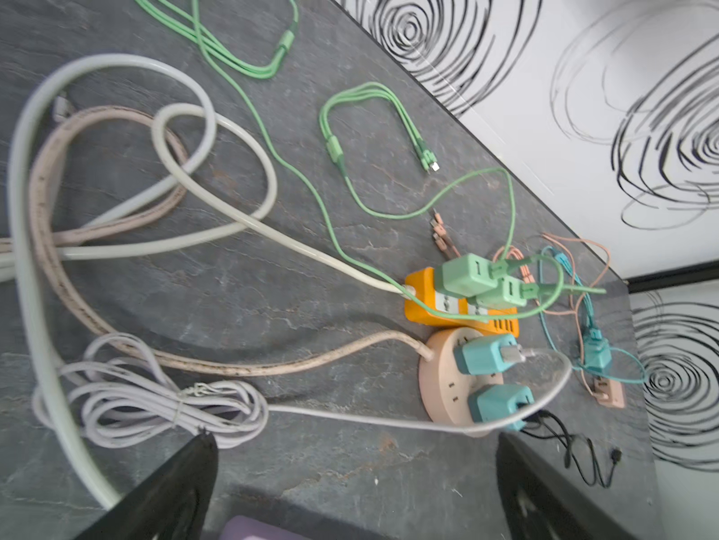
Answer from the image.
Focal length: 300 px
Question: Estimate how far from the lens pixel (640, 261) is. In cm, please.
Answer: Its depth is about 69.4 cm.

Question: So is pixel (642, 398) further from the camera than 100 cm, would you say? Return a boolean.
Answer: false

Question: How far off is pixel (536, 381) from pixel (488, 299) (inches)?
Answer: I'd say 7.8 in.

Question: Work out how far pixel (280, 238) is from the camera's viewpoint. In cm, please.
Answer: 23.1 cm.

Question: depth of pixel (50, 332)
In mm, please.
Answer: Around 170 mm.

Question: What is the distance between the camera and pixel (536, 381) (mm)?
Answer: Somewhere near 421 mm.

